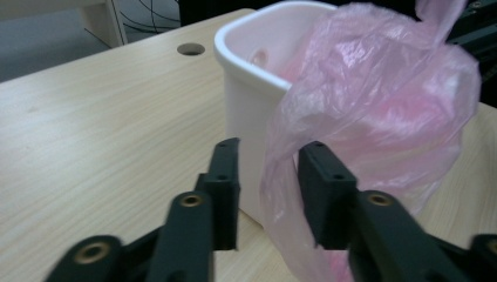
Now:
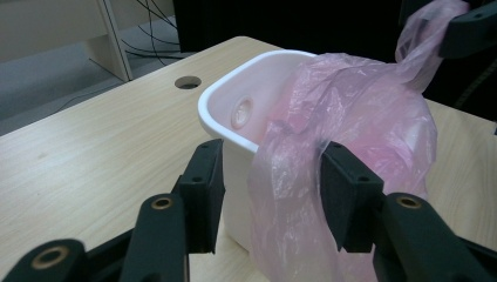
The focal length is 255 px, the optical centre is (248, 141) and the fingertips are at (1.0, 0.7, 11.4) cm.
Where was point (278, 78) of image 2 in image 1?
[295, 31]
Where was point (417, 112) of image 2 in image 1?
[457, 61]
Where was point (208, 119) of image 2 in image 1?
[225, 55]
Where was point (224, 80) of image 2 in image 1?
[242, 21]
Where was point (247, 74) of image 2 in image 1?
[265, 22]
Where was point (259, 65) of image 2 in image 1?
[277, 13]
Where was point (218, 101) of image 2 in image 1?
[236, 43]
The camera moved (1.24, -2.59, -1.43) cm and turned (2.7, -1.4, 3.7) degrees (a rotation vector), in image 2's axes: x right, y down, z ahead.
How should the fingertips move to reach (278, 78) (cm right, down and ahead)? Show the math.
Match in image 1: (295, 31)
Lens distortion: small
Without the rotation = (295, 31) rotated by (-2.7, 1.4, -3.7) degrees = (294, 42)
Shift in y = 42 - 78 = -36 px
Pixels from centre = 42 - 141 = -99 px
Depth = (focal length * move down - pixels from centre * move ahead) / shift = (255 * (-2.59) - (-99) * (-1.43)) / (-36) = (-660.45 - 141.57) / (-36) = -802.02 / (-36) = 22.3 cm
Right of the camera = (x - centre x) * depth / focal length = (278 - 248) * 22.3 / 255 = 2.6 cm
Down from the camera = (y - centre y) * depth / focal length = (78 - 141) * 22.3 / 255 = -5.5 cm
Offset = (right, down, depth) - fingertips = (2.6, -5.5, 22.3) - (1.0, 0.7, 11.4) = (1.6, -6.2, 10.9) cm
Between the fingers? no
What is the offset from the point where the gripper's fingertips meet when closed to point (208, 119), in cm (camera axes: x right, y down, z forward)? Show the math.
Match in image 1: (225, 55)
Lens distortion: small
Without the rotation = (225, 55) rotated by (-2.7, 1.4, -3.7) degrees = (227, 70)
Shift in y = 70 - 119 = -49 px
Pixels from centre = 70 - 141 = -71 px
Depth = (focal length * move down - pixels from centre * move ahead) / shift = (255 * (-2.59) - (-71) * (-1.43)) / (-49) = (-660.45 - 101.53) / (-49) = -761.98 / (-49) = 15.6 cm
Right of the camera = (x - centre x) * depth / focal length = (208 - 248) * 15.6 / 255 = -2.4 cm
Down from the camera = (y - centre y) * depth / focal length = (119 - 141) * 15.6 / 255 = -1.3 cm
Offset = (right, down, depth) - fingertips = (-2.4, -1.3, 15.6) - (1.0, 0.7, 11.4) = (-3.4, -2.0, 4.2) cm
Between the fingers? no
